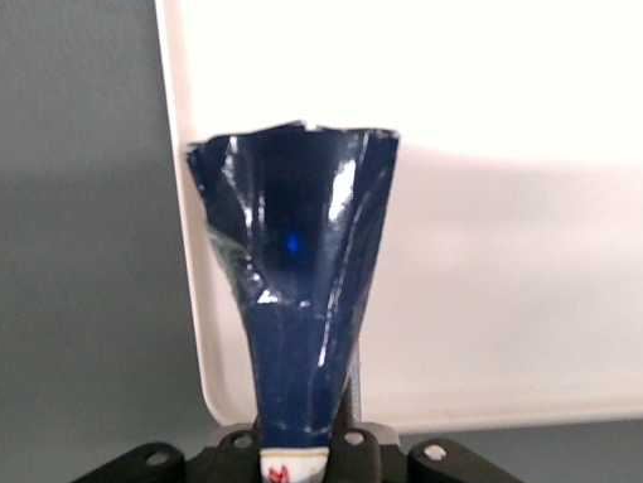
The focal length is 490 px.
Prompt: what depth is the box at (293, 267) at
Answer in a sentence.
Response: I'd say 10.7 cm.

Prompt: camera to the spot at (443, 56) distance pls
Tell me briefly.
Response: Maybe 20.5 cm.

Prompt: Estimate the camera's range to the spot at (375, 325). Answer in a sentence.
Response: Its depth is about 24.1 cm.

